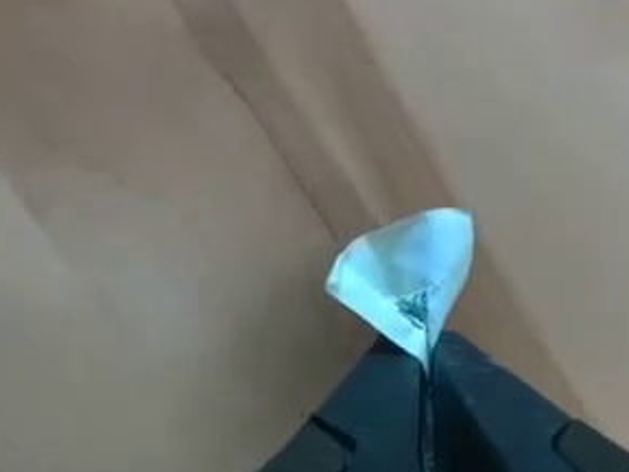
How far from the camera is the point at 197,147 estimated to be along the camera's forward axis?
0.111 meters

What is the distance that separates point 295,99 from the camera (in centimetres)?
11.2

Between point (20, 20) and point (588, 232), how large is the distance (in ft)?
0.309

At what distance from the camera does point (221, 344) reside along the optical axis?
0.112 m

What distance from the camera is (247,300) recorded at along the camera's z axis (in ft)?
0.367

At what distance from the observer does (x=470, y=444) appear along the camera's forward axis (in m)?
0.076

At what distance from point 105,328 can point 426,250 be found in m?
0.050

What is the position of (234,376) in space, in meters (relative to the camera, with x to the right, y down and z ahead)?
(-0.012, 0.022, 0.112)

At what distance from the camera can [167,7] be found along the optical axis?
111mm

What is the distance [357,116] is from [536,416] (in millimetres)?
57

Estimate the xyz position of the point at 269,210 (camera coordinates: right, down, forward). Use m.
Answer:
(-0.007, -0.004, 0.112)

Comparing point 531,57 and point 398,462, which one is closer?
point 398,462

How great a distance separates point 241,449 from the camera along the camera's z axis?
112mm

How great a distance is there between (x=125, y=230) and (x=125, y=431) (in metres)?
0.031

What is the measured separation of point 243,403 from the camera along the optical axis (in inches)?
4.41

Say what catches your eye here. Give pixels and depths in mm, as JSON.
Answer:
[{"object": "desk", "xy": [3, 119], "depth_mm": 110}]

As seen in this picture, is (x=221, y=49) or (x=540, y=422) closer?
(x=540, y=422)

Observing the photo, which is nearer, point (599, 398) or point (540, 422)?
point (540, 422)
